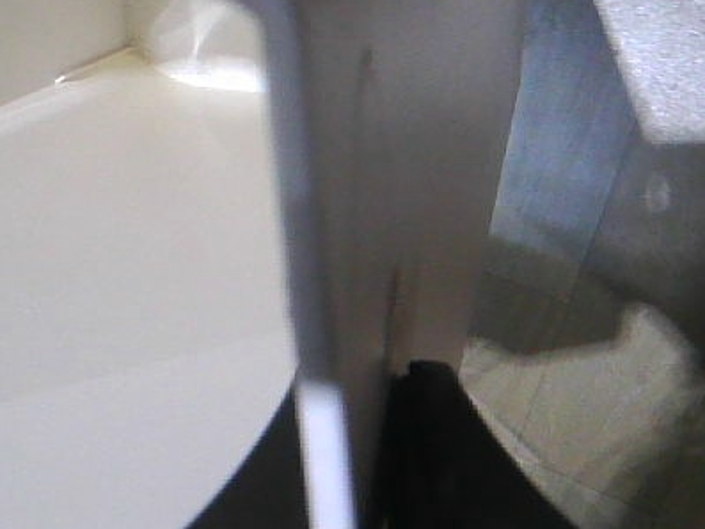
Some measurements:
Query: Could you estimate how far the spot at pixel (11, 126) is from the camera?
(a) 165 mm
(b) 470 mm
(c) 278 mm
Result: (b)
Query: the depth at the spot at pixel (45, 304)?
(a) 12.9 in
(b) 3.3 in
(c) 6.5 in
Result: (a)
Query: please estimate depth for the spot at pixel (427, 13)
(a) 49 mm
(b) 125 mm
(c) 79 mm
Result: (b)
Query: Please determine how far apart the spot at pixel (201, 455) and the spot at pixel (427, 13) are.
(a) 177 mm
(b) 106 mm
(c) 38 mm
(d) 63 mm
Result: (a)
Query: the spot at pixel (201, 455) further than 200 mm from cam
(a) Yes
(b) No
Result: (a)
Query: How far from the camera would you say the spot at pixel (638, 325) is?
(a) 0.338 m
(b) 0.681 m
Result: (b)
